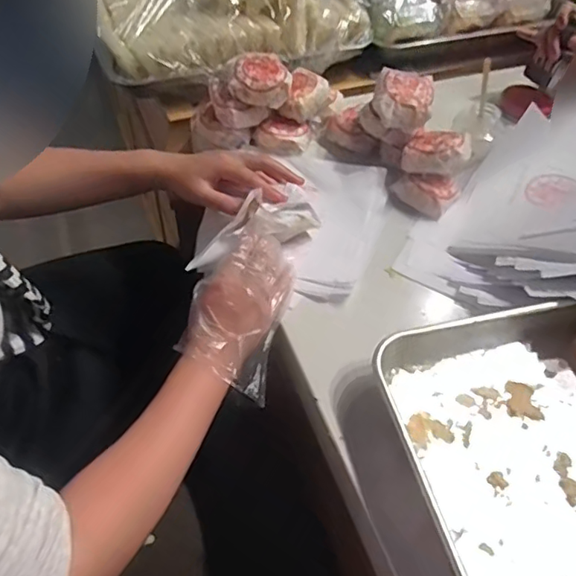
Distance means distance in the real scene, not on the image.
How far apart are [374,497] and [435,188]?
35.0cm

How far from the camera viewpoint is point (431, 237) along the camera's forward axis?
617mm

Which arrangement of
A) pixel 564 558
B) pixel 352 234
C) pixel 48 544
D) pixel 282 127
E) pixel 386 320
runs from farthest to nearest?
pixel 282 127 → pixel 352 234 → pixel 386 320 → pixel 564 558 → pixel 48 544

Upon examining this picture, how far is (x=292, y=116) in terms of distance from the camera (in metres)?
0.669

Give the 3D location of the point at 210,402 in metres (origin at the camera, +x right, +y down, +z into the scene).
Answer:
(-0.069, 0.103, 0.485)

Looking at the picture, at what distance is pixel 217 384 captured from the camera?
48.9 centimetres

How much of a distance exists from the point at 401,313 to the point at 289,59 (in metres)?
0.413

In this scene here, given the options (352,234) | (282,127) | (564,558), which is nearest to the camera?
(564,558)

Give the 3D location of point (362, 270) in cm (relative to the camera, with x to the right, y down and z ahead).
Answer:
(8.1, -1.9, 58.0)

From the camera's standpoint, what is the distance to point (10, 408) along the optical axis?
489 mm

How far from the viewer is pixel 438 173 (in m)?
0.604

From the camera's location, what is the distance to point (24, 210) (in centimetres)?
60.8

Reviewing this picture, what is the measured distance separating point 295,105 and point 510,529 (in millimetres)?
506

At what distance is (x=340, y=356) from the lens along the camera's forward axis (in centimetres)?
51.9

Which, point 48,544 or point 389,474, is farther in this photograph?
point 389,474

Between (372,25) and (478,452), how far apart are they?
0.619 meters

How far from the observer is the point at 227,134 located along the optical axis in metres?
0.668

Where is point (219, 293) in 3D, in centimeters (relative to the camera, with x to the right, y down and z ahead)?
(-6.5, 0.5, 50.8)

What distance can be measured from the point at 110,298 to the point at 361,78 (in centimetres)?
49.6

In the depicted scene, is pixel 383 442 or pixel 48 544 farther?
pixel 383 442

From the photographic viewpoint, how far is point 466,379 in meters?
0.503

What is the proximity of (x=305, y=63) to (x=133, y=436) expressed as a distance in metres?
0.562

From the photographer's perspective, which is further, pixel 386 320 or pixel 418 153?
pixel 418 153
